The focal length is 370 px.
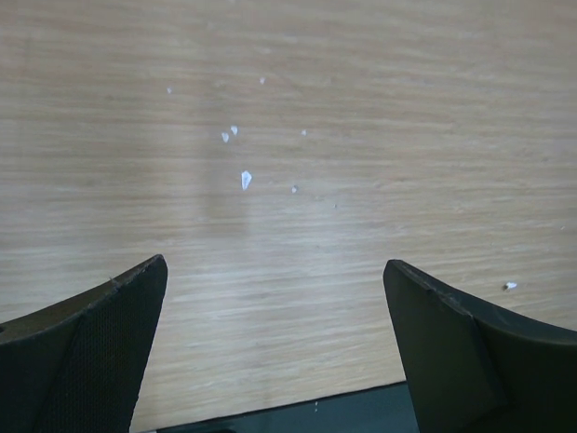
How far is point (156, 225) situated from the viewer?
309 millimetres

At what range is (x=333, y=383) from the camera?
373 mm

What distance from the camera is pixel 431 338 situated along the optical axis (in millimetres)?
105

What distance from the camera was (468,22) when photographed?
0.391m

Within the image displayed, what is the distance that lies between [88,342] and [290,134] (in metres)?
0.277

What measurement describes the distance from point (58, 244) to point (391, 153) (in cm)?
31.3

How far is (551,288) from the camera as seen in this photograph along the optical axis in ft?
1.503

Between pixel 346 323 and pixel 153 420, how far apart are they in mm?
201

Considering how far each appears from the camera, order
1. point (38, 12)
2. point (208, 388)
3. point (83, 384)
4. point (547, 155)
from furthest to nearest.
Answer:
point (547, 155) > point (208, 388) > point (38, 12) > point (83, 384)

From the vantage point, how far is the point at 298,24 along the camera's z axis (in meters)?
0.334

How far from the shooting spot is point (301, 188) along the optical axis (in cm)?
34.6

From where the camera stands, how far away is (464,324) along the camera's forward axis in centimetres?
8.7

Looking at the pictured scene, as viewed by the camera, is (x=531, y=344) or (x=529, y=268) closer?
(x=531, y=344)

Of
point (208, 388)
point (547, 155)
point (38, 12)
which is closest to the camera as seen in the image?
point (38, 12)

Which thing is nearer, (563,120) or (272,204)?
(272,204)

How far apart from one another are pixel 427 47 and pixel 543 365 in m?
0.387

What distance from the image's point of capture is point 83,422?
8.6 cm

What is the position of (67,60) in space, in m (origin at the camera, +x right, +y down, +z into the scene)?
(-0.171, -0.121, 0.281)

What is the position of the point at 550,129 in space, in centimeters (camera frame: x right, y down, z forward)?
(31.5, -10.4, 43.7)

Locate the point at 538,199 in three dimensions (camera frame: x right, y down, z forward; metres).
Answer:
(0.303, -0.020, 0.440)

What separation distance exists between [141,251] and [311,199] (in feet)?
0.520

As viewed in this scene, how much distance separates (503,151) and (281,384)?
35.3cm

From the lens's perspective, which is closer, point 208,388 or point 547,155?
point 208,388
